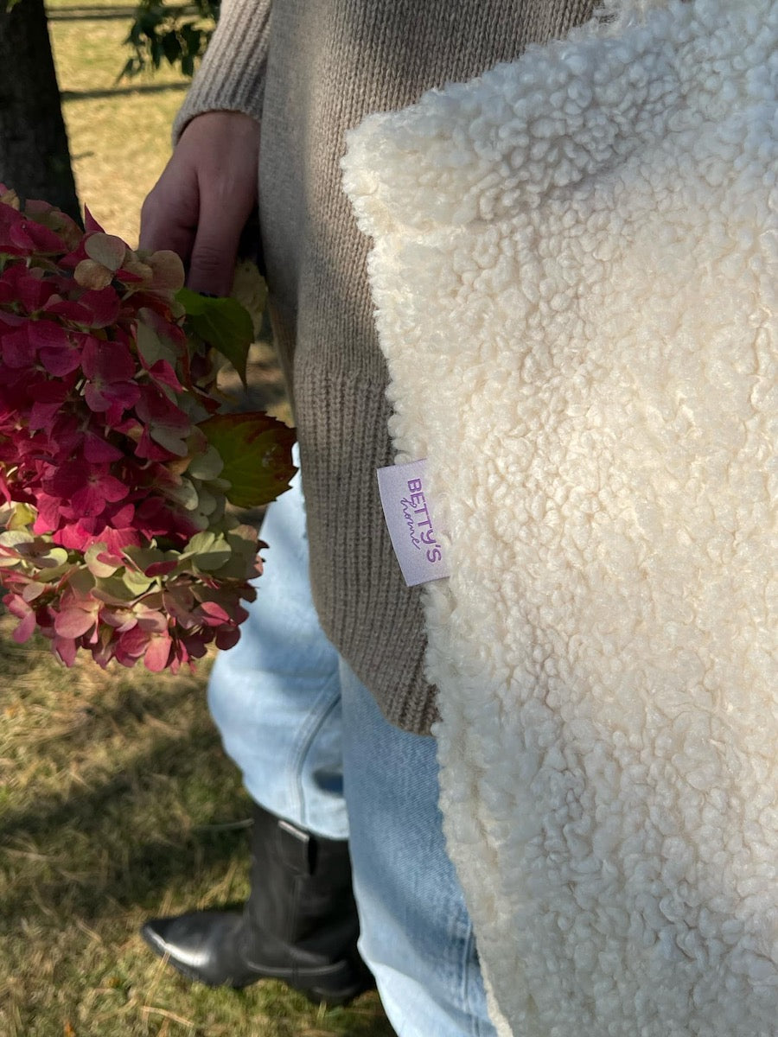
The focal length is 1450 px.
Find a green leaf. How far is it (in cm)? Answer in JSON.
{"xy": [252, 455], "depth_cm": 79.9}
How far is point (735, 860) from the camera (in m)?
0.648
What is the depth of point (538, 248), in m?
0.659
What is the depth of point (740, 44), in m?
0.626
